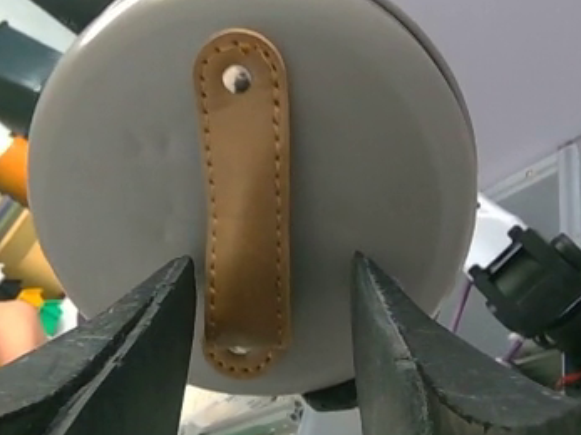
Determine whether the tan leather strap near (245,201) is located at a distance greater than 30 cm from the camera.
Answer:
No
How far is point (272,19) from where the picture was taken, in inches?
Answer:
5.1 in
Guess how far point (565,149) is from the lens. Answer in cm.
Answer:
81.5 cm
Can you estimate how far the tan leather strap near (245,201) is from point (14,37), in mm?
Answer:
2894 mm
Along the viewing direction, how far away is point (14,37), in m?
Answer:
2.695 m
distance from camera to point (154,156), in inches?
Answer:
5.7 in
